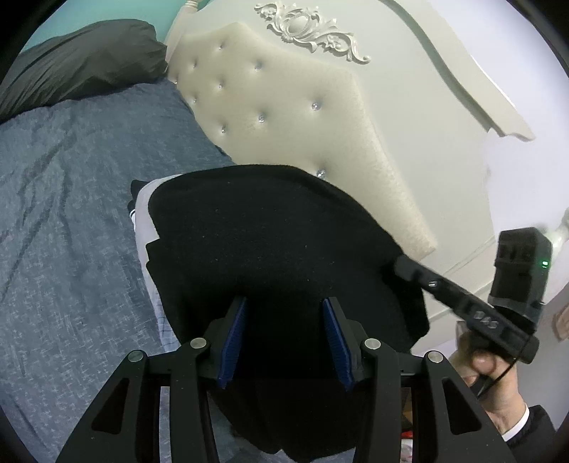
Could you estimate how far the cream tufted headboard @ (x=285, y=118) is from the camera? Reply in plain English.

Seen from the camera, the cream tufted headboard @ (x=285, y=118) lies at a depth of 43.0 cm.

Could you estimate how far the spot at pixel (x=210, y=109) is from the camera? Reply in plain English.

Seen from the camera, the spot at pixel (x=210, y=109) lies at a depth of 55.2 cm.

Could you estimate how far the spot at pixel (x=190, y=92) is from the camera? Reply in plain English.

Seen from the camera, the spot at pixel (x=190, y=92) lies at a depth of 58.3 cm.

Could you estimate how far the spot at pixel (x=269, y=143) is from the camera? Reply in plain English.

Seen from the camera, the spot at pixel (x=269, y=143) lies at a depth of 47.6 cm.

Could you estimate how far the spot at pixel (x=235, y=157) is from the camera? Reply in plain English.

Seen from the camera, the spot at pixel (x=235, y=157) lies at a depth of 55.3 cm.

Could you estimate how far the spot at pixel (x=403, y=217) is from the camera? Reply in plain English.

Seen from the camera, the spot at pixel (x=403, y=217) lies at a depth of 35.9 cm.

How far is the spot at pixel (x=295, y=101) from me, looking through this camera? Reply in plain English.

The distance between the lens and the spot at pixel (x=295, y=101) is 40.2 cm.

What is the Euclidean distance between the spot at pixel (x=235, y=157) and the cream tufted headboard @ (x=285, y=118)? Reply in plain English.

A string stretched from the spot at pixel (x=235, y=157) to the cream tufted headboard @ (x=285, y=118) would measure 18.8 cm.

